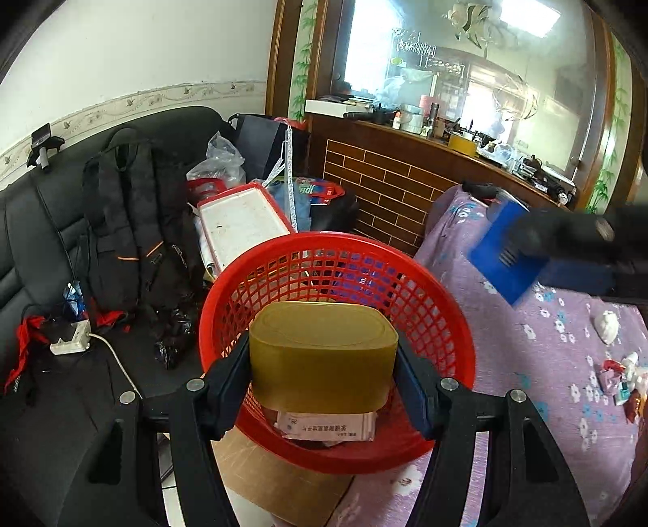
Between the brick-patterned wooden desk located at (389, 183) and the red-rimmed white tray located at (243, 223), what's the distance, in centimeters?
around 58.6 cm
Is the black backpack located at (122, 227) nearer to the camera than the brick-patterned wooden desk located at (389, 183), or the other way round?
the black backpack
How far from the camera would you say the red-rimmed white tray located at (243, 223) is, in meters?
around 0.662 m
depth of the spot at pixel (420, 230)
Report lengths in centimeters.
around 92.9 cm
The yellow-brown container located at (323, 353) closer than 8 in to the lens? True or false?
true
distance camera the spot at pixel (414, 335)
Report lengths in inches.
around 9.1 in
